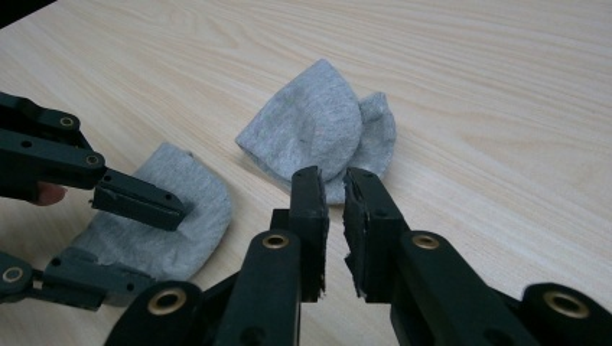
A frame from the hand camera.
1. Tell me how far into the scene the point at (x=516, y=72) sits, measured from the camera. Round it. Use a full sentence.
From the viewpoint of this photo, the point at (x=516, y=72) is 21 cm away.
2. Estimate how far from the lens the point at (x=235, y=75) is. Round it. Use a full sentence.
Looking through the camera, the point at (x=235, y=75) is about 25 cm away.
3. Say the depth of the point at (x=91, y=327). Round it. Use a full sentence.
The scene depth at the point at (x=91, y=327) is 15 cm.
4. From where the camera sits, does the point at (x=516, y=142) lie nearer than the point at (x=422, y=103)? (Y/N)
Y.
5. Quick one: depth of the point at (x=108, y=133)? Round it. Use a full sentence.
Measured from the camera, the point at (x=108, y=133) is 24 cm away.
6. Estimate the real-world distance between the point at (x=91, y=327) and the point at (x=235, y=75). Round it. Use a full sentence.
Measured point to point, the point at (x=91, y=327) and the point at (x=235, y=75) are 19 cm apart.
